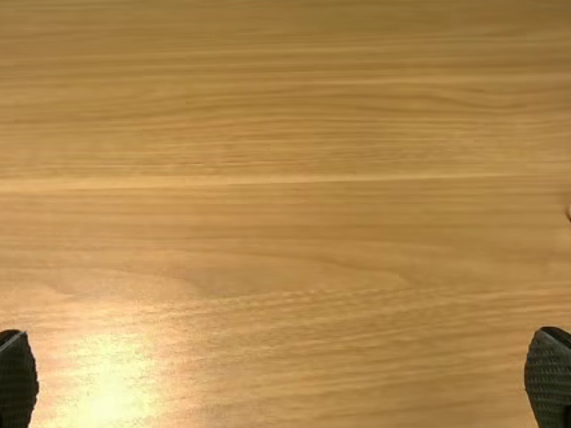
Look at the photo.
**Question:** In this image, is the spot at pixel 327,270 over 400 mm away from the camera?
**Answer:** No

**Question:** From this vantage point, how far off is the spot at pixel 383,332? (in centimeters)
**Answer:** Its depth is about 24.3 cm.

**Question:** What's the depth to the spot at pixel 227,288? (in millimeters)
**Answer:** 257 mm.

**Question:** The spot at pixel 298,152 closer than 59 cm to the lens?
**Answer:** Yes

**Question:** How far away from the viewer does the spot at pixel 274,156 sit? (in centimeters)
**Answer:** 32.8 cm.

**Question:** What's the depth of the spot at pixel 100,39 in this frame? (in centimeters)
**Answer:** Depth: 42.2 cm.

